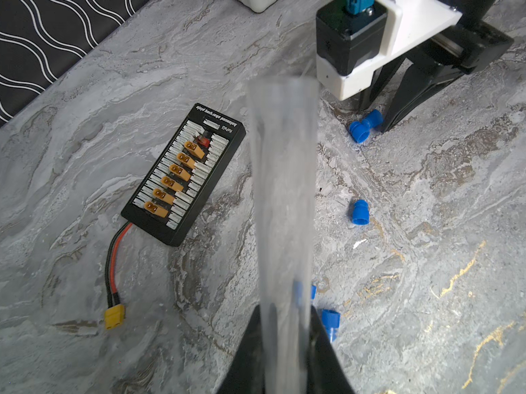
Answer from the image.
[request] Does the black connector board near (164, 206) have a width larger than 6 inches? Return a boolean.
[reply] False
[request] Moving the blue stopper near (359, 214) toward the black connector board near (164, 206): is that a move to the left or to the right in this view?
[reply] left
